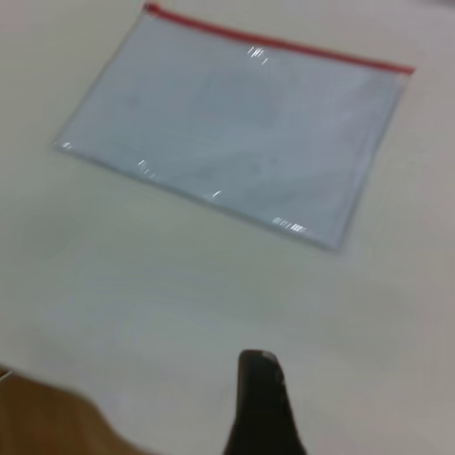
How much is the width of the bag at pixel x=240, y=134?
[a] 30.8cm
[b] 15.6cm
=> a
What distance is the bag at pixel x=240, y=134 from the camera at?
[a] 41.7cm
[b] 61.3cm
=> b
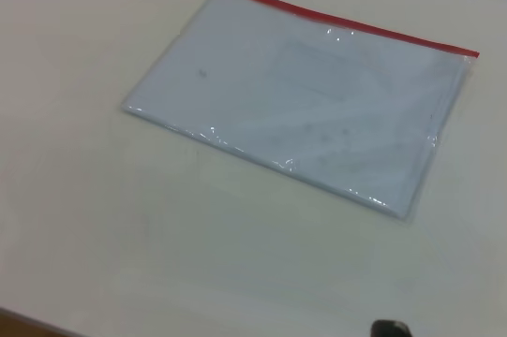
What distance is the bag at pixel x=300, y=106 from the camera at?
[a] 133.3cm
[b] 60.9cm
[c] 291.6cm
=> b
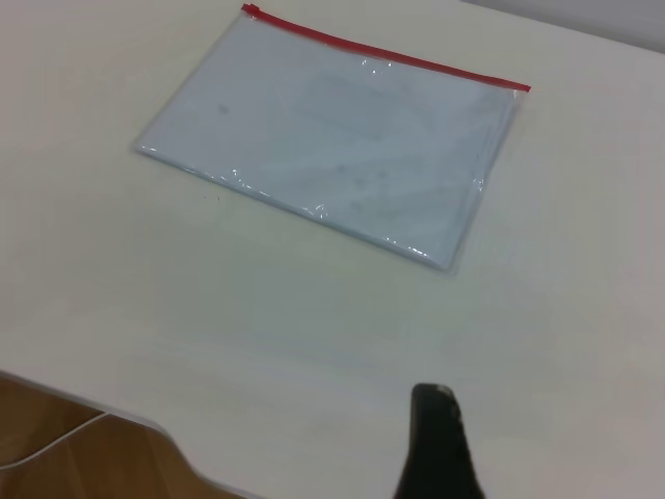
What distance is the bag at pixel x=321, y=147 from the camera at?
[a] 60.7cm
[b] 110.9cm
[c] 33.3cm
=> a
